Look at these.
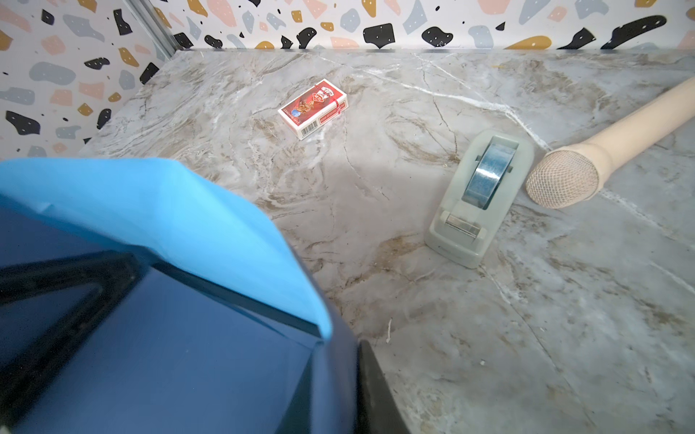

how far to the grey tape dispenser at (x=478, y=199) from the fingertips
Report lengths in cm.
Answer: 18.0 cm
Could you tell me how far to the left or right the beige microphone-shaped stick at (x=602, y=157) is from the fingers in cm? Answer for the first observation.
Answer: right by 22.0 cm
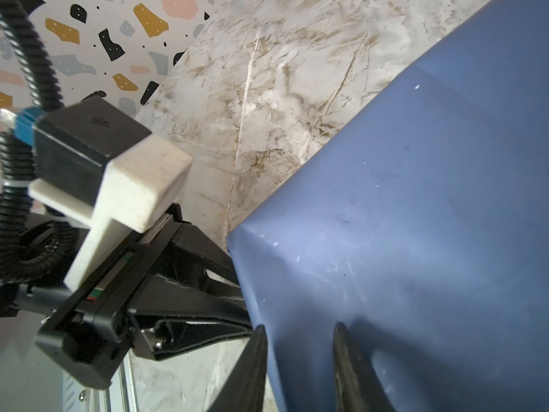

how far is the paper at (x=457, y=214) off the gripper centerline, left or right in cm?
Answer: right by 6.2 cm
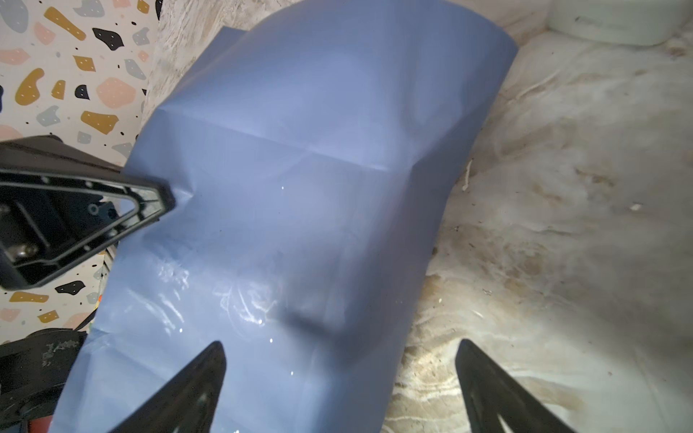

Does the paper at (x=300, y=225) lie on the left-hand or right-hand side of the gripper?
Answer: left
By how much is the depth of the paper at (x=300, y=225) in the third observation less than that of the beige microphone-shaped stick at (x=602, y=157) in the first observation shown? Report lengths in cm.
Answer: 9.2 cm
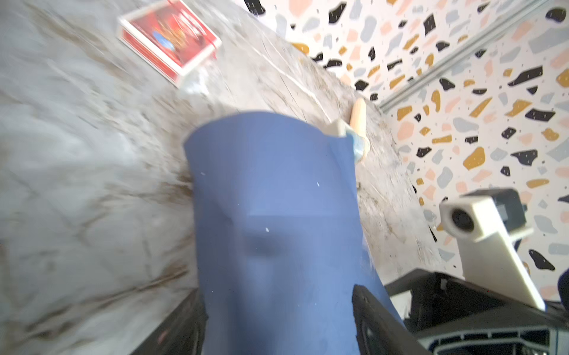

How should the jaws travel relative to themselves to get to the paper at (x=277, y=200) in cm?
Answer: left by 0.1 cm; up by 2.4 cm; forward by 5.0 cm
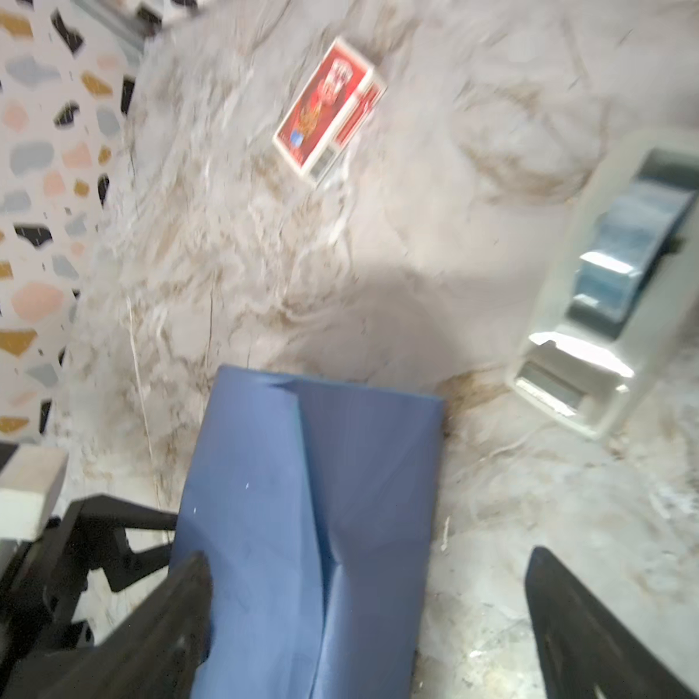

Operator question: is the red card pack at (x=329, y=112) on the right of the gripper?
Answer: no
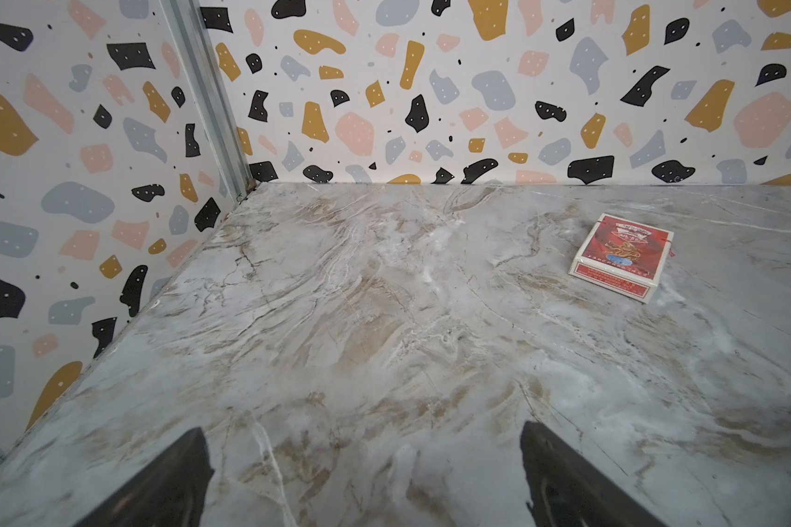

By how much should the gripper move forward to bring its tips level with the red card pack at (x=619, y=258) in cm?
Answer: 18.1 cm
